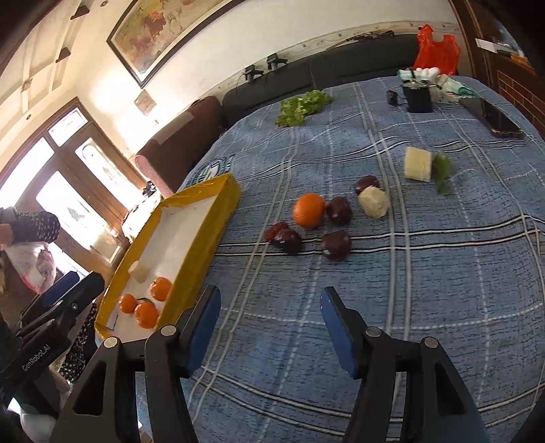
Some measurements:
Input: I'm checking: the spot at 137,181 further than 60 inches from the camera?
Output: yes
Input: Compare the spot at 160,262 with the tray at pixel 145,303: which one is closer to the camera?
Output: the tray at pixel 145,303
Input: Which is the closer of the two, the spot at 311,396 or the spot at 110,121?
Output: the spot at 311,396
